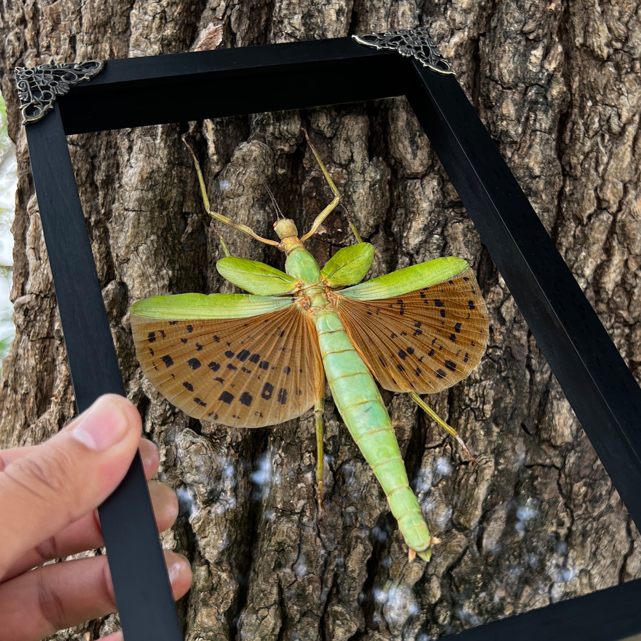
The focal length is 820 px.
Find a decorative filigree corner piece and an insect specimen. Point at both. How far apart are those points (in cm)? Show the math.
Decorative filigree corner piece: pixel (409, 47), depth ≈ 25.6 cm
Insect specimen: pixel (316, 343), depth ≈ 23.8 cm
Offset in the image plane ≈ 9.6 cm
Depth offset = 25.6 - 23.8 = 1.8 cm
Total distance = sqrt(offset in the image plane^2 + depth offset^2) = sqrt(9.6^2 + 1.8^2) = 9.8 cm
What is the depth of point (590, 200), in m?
0.283
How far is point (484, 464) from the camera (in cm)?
24.0
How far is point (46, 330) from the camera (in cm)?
27.0
